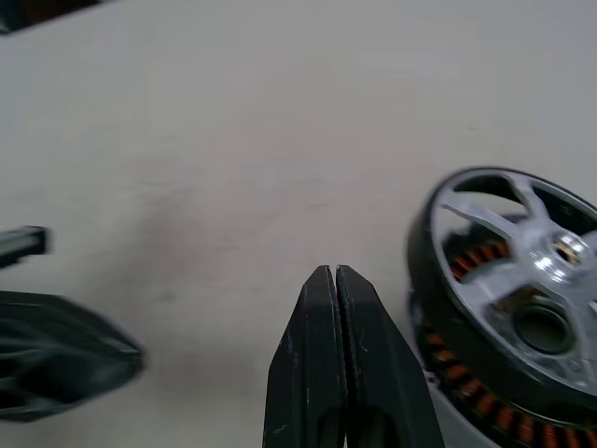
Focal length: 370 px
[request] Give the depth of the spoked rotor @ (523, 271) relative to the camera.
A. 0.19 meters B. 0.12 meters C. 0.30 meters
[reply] B
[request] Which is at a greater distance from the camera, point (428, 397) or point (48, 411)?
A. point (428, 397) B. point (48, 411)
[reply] B
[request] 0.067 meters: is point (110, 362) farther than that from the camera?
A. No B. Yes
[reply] B
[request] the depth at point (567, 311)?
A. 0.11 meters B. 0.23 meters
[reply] A
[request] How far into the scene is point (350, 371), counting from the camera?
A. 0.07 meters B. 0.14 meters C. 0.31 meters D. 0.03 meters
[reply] A
